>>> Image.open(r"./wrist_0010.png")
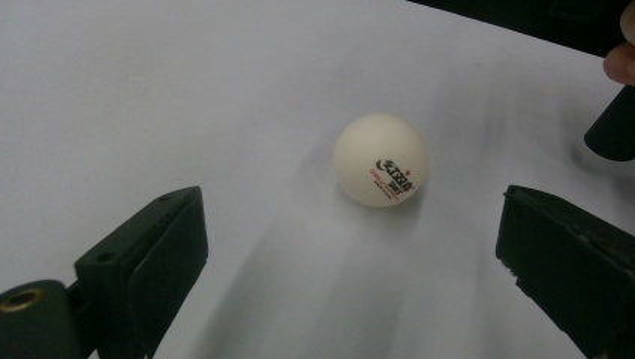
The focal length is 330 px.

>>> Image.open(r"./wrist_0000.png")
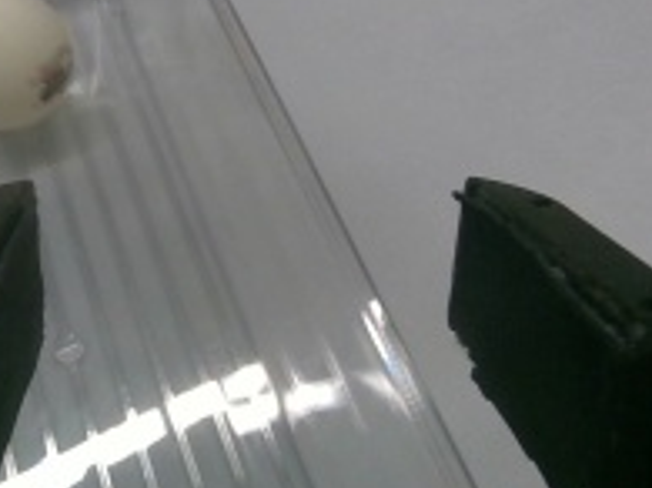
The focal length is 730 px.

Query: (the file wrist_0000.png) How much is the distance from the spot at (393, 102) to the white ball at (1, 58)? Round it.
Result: 12 cm
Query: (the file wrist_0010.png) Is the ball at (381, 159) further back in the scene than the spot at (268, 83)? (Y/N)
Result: N
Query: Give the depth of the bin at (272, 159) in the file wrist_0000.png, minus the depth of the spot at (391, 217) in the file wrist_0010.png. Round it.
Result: 7 cm
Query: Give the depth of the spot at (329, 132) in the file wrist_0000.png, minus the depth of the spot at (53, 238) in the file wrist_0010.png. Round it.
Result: 10 cm
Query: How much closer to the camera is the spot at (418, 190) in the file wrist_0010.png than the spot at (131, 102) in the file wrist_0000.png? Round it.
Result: 6 cm
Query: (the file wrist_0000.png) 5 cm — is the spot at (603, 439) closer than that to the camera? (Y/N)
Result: N
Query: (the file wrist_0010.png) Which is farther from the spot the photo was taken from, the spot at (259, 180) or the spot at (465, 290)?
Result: the spot at (259, 180)
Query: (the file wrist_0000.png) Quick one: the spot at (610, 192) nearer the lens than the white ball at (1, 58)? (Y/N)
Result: N
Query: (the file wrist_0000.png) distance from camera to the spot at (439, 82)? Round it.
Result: 25 cm
